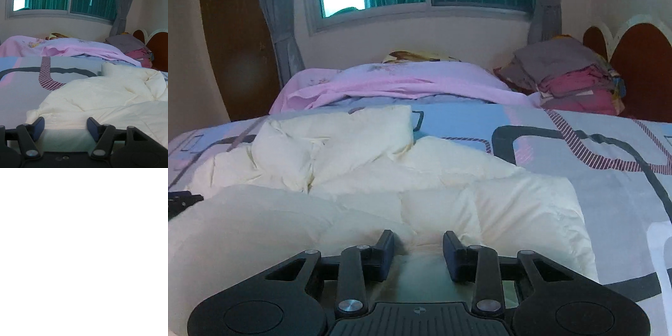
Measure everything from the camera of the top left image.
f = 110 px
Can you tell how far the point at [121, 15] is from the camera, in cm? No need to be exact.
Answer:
151
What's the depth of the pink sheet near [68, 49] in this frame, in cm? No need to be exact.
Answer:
48
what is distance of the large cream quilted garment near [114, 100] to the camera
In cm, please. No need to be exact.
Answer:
18
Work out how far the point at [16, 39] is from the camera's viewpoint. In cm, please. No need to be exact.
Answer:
68
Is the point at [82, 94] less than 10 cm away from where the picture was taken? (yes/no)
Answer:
No
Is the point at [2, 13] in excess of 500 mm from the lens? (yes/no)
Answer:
Yes
